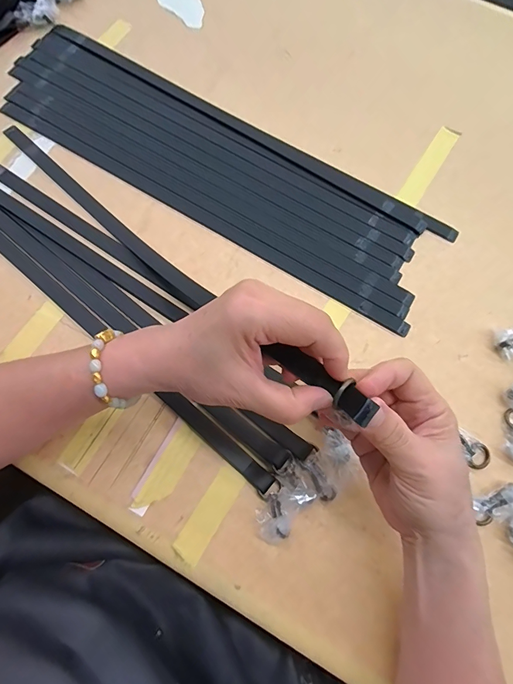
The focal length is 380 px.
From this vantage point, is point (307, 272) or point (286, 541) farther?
point (307, 272)

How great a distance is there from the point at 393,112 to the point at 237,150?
20.5 centimetres

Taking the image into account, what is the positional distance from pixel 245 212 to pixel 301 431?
0.792ft

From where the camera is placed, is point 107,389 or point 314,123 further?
point 314,123

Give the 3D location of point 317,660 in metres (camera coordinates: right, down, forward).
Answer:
(0.047, 0.242, 0.291)

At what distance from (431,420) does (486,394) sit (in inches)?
6.01

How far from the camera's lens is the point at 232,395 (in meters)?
0.231

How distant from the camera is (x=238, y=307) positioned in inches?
8.52

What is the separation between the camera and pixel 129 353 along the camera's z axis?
0.839 feet

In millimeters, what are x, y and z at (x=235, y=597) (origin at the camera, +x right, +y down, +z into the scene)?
(-16, 202, 303)

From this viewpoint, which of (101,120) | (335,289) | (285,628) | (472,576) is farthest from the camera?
(101,120)

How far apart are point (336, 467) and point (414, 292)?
7.75 inches

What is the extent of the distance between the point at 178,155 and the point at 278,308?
0.306m

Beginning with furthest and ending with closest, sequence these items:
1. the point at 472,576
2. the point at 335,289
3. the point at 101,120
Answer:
the point at 101,120
the point at 335,289
the point at 472,576

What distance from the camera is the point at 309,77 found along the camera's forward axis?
18.68 inches

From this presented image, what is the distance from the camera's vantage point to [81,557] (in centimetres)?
41.5

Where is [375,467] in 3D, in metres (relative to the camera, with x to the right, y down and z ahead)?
(0.088, 0.093, 0.283)

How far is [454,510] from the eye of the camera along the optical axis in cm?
23.7

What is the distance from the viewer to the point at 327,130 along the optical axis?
455mm

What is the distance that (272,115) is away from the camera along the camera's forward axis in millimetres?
455

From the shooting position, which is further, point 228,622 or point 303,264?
point 228,622

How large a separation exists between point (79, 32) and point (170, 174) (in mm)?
242

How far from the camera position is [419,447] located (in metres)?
0.230
